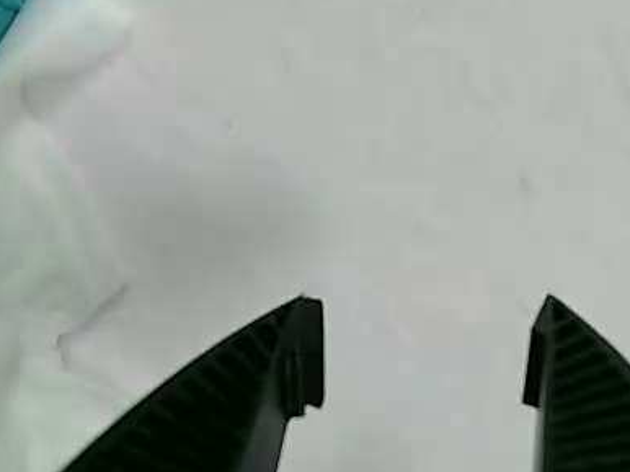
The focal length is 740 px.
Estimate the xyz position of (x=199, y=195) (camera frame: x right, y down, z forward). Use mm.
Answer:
(-32, -11, 206)

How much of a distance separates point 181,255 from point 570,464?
0.140 metres

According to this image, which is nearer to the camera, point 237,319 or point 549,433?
point 549,433

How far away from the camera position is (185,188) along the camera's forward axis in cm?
20.6

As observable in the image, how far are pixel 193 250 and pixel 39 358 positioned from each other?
0.183ft

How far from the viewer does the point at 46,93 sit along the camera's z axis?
7.98 inches

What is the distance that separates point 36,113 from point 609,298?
16.2 centimetres

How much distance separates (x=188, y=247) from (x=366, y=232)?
0.165 ft

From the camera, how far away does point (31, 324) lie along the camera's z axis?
0.218 metres

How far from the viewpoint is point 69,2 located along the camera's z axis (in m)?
0.198

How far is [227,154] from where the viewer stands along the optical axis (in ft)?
0.663

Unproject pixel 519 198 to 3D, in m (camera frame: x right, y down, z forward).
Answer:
(0.054, -0.010, 0.192)

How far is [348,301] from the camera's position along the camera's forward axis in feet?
0.674

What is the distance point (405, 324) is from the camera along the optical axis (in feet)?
0.671

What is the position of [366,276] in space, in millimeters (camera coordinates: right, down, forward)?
(14, 11, 203)

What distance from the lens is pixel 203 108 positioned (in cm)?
20.0

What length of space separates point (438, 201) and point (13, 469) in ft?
0.483

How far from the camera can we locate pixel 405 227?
0.652ft

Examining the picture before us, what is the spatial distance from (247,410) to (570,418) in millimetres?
43

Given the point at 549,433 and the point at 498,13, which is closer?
the point at 549,433
